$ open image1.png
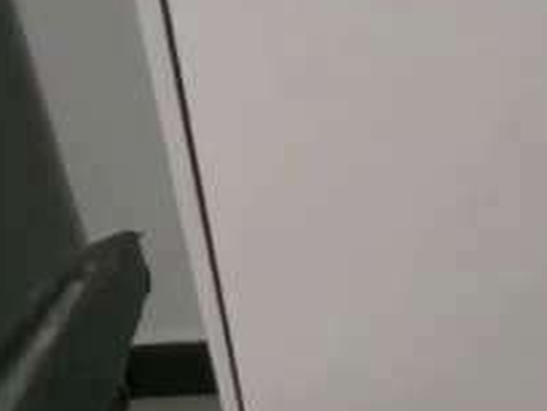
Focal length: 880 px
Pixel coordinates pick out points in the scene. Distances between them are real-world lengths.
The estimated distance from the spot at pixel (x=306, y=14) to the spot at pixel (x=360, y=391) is 8.2 in.
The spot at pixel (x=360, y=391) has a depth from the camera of 17.8 in.
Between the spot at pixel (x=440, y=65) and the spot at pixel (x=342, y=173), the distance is 2.4 in.
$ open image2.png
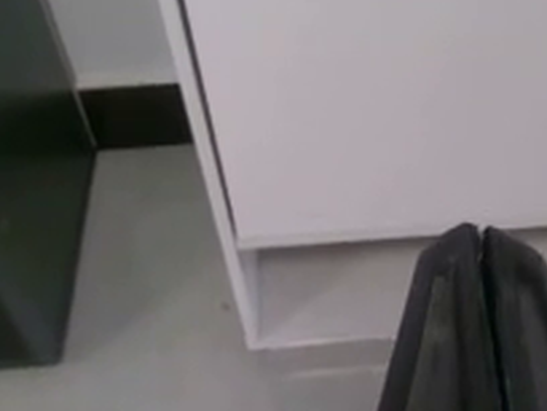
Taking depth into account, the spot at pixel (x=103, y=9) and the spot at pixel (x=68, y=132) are 3.9 in apart.
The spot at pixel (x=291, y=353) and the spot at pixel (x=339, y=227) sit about 5.6 in from each other.
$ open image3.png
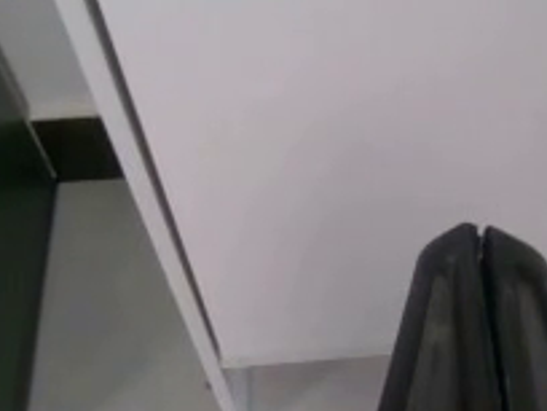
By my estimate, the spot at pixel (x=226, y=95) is 11.7 in from the camera.
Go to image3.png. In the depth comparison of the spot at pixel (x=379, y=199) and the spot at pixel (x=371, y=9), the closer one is the spot at pixel (x=371, y=9).
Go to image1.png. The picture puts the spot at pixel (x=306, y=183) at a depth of 14.8 in.
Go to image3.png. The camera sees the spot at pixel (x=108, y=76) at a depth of 11.4 in.
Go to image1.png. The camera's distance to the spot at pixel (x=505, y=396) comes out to 18.0 in.
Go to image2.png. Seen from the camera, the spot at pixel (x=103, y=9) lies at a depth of 27.6 in.
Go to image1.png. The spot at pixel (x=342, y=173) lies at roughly 14.6 in from the camera.
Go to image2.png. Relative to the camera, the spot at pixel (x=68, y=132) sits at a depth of 28.5 in.
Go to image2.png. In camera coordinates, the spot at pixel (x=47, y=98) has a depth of 26.8 in.
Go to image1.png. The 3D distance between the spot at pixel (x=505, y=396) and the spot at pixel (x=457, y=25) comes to 8.6 in.
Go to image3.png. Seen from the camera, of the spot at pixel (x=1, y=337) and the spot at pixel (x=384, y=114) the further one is the spot at pixel (x=1, y=337).
